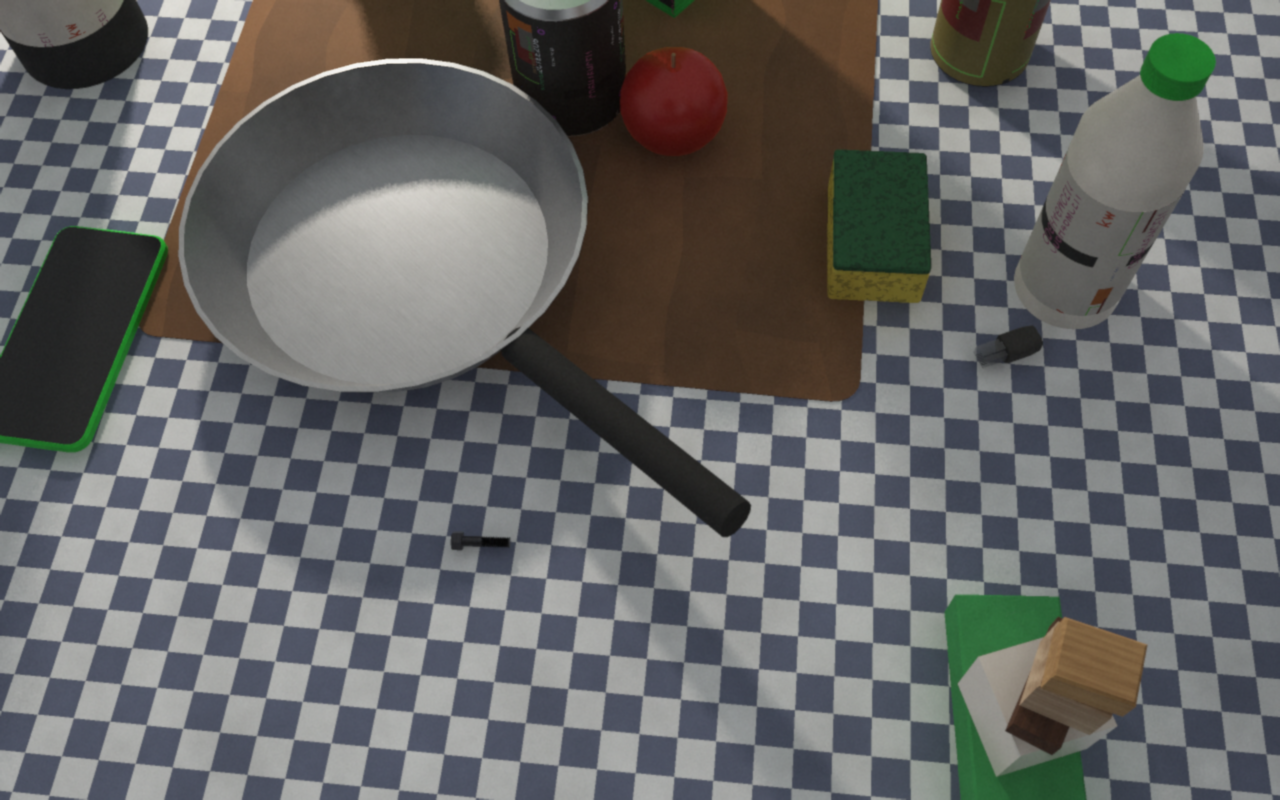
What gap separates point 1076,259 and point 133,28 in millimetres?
629

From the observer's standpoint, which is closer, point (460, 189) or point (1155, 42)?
point (1155, 42)

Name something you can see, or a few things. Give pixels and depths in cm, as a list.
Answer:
- phone [75, 335]: 72.9 cm
- block [1094, 667]: 48.7 cm

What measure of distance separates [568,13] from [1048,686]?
1.470 feet

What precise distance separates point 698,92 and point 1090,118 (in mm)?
233

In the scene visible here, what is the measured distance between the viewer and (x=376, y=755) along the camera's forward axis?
61.8cm

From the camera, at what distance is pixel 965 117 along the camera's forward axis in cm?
80.1

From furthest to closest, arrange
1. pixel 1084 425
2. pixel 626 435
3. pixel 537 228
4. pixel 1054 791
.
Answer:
pixel 537 228, pixel 1084 425, pixel 626 435, pixel 1054 791

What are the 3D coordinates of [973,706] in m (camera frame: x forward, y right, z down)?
(0.581, 0.158, 0.145)

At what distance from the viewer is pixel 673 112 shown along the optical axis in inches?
29.21

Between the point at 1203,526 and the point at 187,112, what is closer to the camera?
the point at 1203,526

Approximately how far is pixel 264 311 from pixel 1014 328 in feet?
1.470

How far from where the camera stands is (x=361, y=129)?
79.4 centimetres

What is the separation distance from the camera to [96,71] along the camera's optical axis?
82.6cm

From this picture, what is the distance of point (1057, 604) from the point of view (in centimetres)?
61.3

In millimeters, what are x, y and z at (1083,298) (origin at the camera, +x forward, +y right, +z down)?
(695, 251, -58)

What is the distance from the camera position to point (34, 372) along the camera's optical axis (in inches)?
28.27

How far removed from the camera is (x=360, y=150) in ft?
2.609
